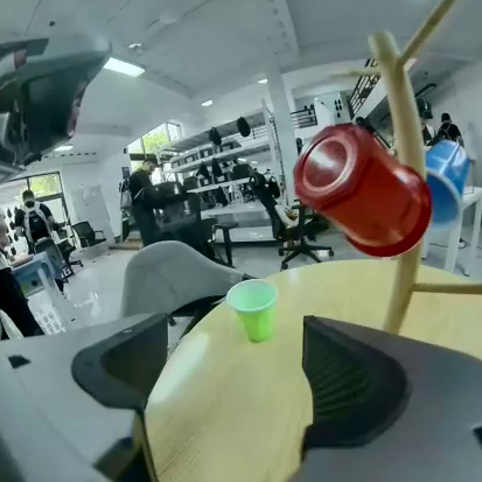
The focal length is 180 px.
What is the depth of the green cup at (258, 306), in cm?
27.2
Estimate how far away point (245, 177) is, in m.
2.552
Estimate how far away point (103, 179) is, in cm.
473.2
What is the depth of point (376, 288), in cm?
27.0
